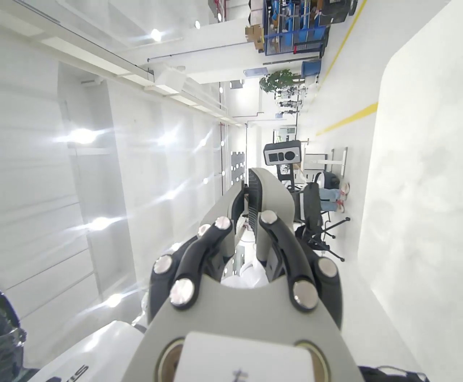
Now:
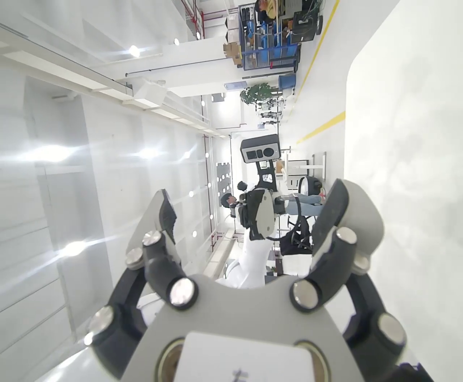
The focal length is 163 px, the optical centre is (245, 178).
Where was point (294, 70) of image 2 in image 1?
[319, 55]
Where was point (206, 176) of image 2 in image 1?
[220, 164]
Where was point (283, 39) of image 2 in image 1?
[310, 20]
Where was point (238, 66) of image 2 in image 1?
[259, 50]
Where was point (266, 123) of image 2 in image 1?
[284, 112]
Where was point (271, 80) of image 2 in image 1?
[293, 66]
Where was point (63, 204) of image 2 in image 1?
[92, 183]
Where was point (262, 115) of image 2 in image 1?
[280, 103]
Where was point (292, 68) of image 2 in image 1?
[318, 53]
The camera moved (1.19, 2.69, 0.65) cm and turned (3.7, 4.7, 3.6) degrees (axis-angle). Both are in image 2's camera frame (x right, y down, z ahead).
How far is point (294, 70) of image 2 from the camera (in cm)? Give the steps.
Same point in image 1: (319, 55)
Lens distortion: small
Without the rotation = (319, 55) rotated by (-3.7, -4.7, -3.6) degrees = (294, 70)
Parallax in x = 294 - 294 = 0 px, too small to triangulate
Depth by eye: about 480.1 cm
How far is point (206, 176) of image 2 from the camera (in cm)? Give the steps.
Same point in image 1: (220, 164)
Lens distortion: small
Without the rotation = (220, 164) rotated by (-3.7, -4.7, -3.6) degrees = (206, 176)
Parallax in x = 206 - 206 = 0 px, too small to triangulate
Depth by eye: about 772.2 cm
